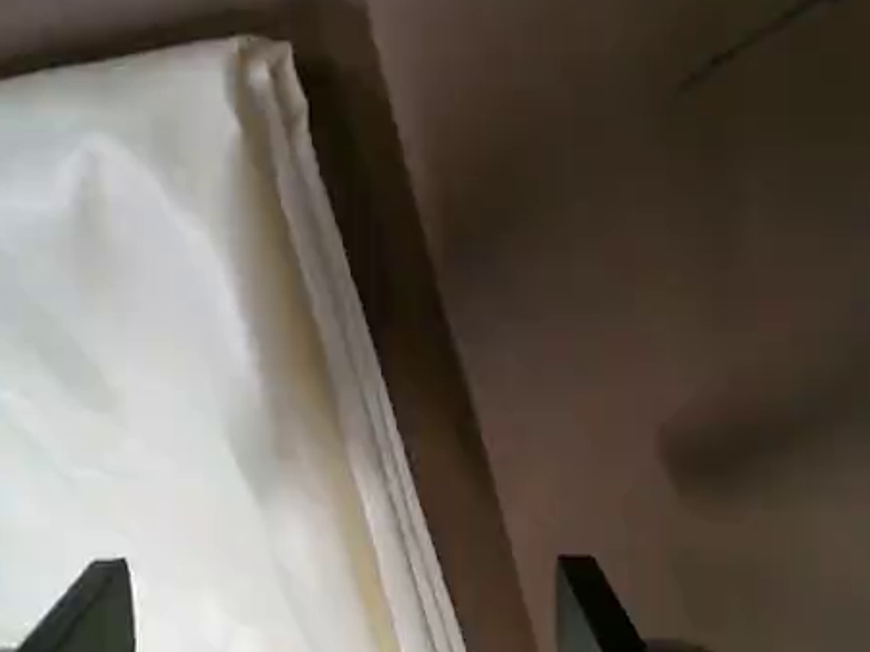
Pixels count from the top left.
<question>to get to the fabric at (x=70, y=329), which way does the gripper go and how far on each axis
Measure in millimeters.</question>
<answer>67 to the left; 46 up; 24 forward</answer>
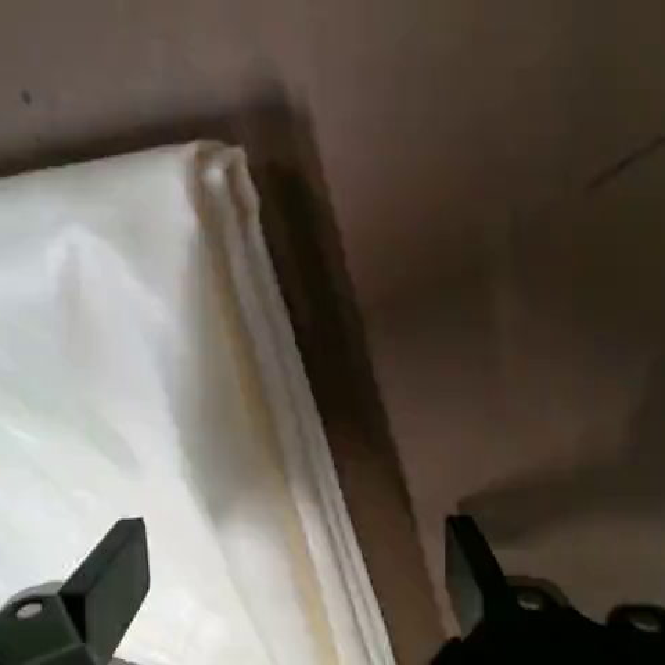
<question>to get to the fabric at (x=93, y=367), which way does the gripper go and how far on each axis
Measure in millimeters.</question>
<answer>55 to the left; 47 up; 8 back</answer>
